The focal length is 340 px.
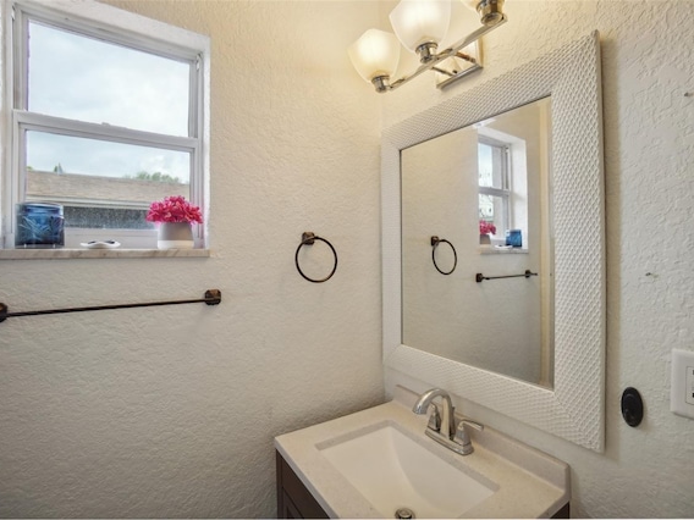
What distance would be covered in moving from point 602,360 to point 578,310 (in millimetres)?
115

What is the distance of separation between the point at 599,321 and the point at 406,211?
73 centimetres

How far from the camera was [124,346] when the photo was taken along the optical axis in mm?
973

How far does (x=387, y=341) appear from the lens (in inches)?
52.5

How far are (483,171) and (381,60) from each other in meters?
0.51

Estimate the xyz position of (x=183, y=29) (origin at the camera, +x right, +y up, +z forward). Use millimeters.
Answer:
(-494, 702, 1052)

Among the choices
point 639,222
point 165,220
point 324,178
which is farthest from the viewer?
point 324,178

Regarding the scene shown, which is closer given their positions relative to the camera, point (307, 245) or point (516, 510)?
point (516, 510)

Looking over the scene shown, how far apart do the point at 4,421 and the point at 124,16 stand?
113cm

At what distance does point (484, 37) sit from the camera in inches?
38.5

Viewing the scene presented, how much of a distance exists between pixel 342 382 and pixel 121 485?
0.71 m

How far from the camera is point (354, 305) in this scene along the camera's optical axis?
52.2 inches

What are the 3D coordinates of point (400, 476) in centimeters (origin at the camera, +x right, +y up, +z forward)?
(17, -69, 106)

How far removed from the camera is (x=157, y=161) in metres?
1.16

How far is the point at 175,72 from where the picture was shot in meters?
1.20

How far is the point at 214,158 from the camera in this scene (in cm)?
108

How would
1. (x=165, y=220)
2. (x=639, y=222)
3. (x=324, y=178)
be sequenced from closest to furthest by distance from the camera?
(x=639, y=222) → (x=165, y=220) → (x=324, y=178)

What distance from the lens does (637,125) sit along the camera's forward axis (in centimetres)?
67

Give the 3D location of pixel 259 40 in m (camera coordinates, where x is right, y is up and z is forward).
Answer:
(-0.29, 0.74, 1.15)

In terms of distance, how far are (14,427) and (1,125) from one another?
0.78 m

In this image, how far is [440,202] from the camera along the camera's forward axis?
3.87ft

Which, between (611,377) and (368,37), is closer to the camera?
(611,377)
